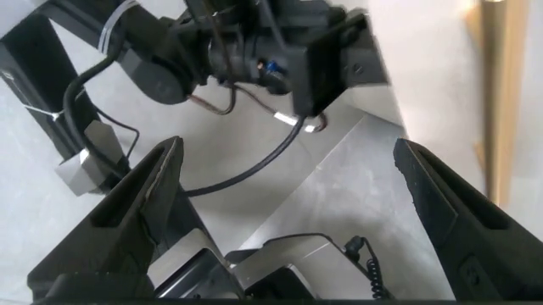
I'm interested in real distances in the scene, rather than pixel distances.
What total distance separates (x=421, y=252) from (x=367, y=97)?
1.487 ft

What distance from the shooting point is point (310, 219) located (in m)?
0.919

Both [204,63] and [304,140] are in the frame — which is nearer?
[204,63]

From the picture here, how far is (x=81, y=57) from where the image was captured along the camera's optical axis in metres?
0.571

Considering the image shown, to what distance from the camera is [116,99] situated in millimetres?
631

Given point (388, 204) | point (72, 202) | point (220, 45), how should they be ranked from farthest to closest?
point (388, 204)
point (72, 202)
point (220, 45)

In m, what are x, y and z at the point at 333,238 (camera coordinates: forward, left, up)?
(0.844, -0.191, -0.265)

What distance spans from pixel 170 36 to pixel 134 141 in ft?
1.575

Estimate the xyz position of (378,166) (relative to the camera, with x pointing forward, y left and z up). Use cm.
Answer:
(88.6, -34.4, -4.8)

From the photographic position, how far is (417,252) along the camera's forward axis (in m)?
0.698

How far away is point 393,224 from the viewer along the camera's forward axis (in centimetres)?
76.7

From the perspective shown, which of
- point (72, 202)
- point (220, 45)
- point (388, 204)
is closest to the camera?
point (220, 45)

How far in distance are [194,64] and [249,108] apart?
0.516 meters

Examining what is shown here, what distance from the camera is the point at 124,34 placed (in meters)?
0.261

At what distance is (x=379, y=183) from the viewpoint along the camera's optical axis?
0.855 meters

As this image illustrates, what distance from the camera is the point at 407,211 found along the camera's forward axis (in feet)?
2.515

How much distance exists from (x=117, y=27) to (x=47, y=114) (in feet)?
0.590

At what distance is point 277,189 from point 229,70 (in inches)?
29.10

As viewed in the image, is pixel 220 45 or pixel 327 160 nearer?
pixel 220 45

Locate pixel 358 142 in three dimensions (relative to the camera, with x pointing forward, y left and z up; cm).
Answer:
(97.3, -30.6, 3.0)

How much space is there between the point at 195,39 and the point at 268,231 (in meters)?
0.826

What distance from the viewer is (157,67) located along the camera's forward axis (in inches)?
10.52

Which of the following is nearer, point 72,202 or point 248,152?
point 72,202
